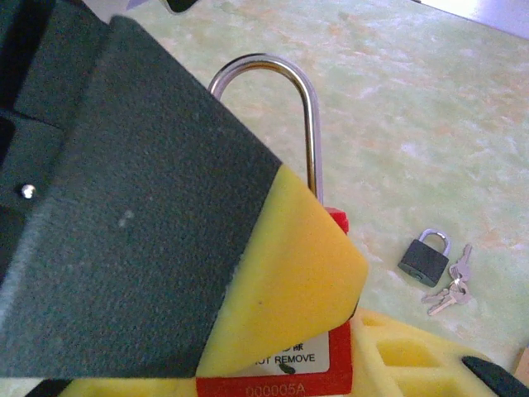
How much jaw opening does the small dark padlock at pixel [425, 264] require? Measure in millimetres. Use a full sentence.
The real-world width of the small dark padlock at pixel [425, 264] is close to 31 millimetres.
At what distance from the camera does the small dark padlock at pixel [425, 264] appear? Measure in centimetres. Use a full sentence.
Seen from the camera, the small dark padlock at pixel [425, 264] lies at a depth of 26.2 centimetres.
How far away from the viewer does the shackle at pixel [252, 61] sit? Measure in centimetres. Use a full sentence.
From the viewpoint of this photo, the shackle at pixel [252, 61] is 8.3 centimetres away.
